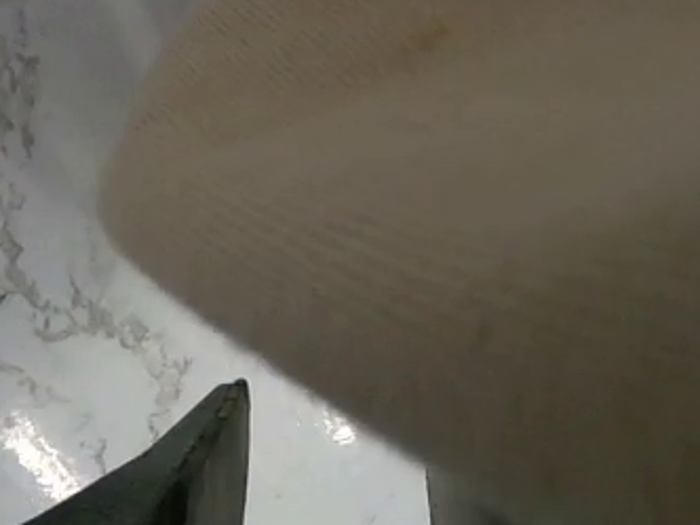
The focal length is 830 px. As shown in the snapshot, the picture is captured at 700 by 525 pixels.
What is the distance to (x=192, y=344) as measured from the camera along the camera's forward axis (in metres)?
0.182

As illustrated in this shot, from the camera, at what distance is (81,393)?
17.3 cm

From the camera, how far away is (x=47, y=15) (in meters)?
0.130

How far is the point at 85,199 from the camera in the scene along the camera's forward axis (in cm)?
15.0

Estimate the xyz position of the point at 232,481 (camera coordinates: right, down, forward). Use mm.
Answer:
(-18, 33, 123)

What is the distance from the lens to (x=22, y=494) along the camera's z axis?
0.180 m

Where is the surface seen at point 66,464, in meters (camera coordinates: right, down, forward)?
(-0.063, 0.045, 0.182)

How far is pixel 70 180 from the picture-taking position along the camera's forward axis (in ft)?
0.480

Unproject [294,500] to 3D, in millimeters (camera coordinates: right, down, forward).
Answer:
(-16, 68, 232)

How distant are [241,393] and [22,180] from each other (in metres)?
0.053

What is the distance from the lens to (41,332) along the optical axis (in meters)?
0.160

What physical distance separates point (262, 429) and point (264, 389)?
1.4 centimetres

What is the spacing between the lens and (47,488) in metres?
0.183

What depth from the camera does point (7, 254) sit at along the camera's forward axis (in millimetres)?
148
